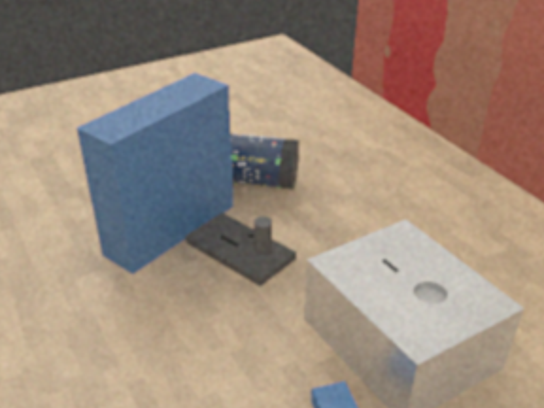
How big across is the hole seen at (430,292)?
27 mm

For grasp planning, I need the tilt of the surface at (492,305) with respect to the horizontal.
0°

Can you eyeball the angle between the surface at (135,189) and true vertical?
0°

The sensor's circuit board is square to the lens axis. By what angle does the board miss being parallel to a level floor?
55°

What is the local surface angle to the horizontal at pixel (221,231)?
2°

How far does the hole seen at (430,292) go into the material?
7 mm

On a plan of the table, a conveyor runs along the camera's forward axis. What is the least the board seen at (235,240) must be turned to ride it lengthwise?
50°

